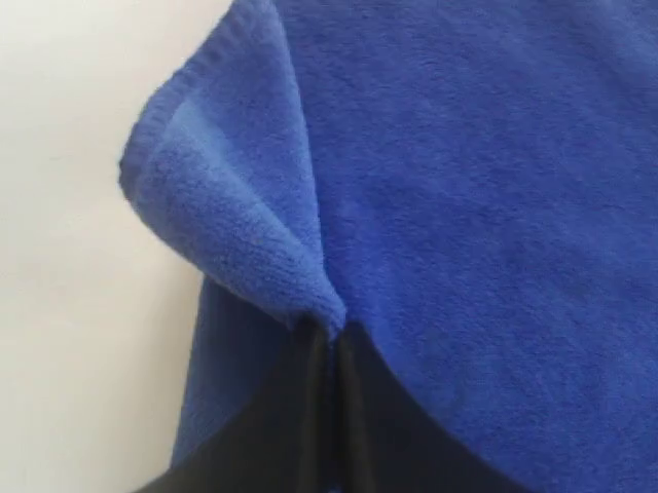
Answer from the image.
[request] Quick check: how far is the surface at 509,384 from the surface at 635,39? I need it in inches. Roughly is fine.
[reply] 4 in
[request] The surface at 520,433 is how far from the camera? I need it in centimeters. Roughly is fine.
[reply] 13 cm
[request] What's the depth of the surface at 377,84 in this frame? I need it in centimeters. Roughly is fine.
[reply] 15 cm
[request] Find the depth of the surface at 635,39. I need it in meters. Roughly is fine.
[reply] 0.15 m
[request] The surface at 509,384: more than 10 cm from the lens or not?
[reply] yes
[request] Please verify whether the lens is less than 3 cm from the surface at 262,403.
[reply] no
